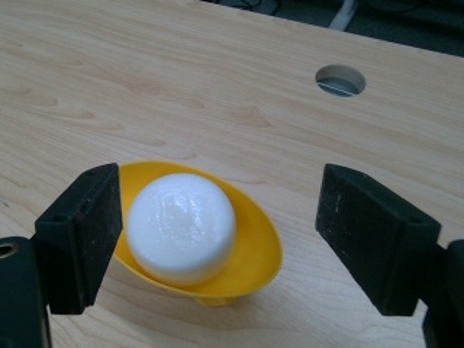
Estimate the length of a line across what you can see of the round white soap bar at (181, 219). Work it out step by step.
Real span ~ 6.5 cm
Edge pixels: (181, 174), (181, 284)
Apparent span = 284 - 174 = 110 px
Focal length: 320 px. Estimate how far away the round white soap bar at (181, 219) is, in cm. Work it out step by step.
Distance from the camera = focal length * real span / apparent span = 320 * 6.5 / 110 = 18.9 cm
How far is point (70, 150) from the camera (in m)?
0.30
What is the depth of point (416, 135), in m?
0.28
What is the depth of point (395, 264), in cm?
7.1
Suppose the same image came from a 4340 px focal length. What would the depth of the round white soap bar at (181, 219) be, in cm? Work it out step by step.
Distance from the camera = focal length * real span / apparent span = 4340 * 6.5 / 110 = 256.5 cm
